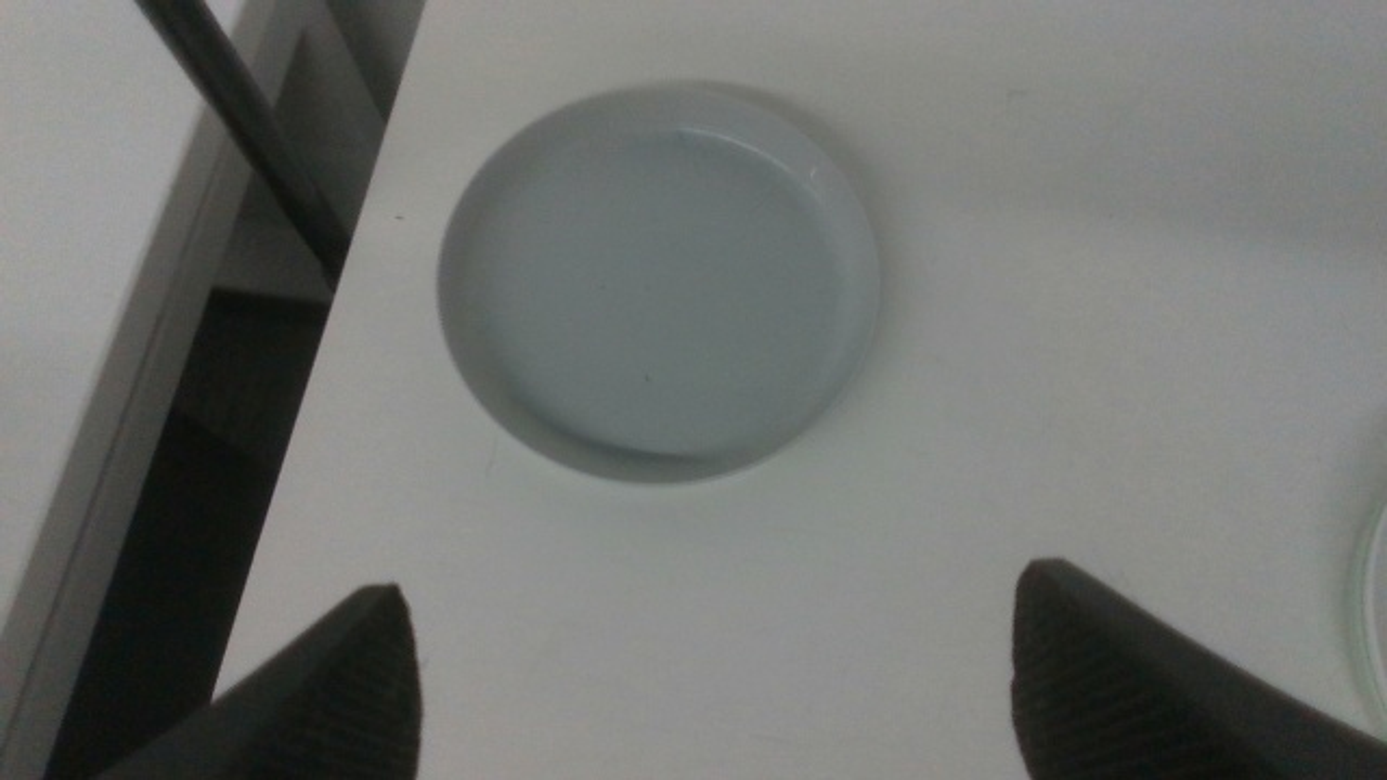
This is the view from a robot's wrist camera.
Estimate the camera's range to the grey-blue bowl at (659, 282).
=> 42.0 centimeters
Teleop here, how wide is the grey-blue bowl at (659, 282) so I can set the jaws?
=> 18.3 centimeters
